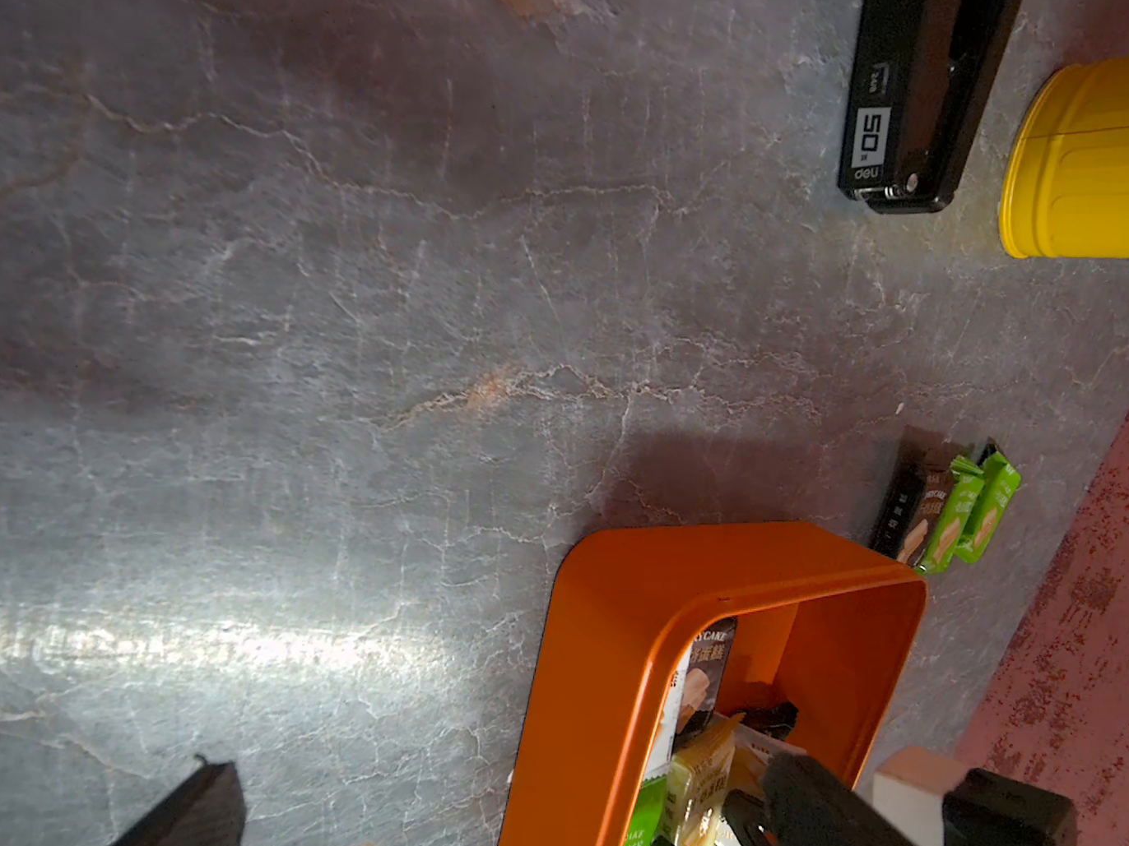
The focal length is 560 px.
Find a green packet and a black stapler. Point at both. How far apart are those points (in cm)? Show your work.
Green packet: at (965, 471), depth: about 36.9 cm
Black stapler: at (932, 30), depth: about 19.8 cm
Offset in the image plane: about 21.2 cm
Depth offset = 36.9 - 19.8 = 17.1 cm
Distance = sqrt(offset in the image plane^2 + depth offset^2) = sqrt(21.2^2 + 17.1^2) = 27.2 cm
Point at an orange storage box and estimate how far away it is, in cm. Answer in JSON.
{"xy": [762, 584], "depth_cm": 20.3}
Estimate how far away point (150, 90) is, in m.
0.12
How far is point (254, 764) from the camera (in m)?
0.18
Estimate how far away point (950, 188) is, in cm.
22.0
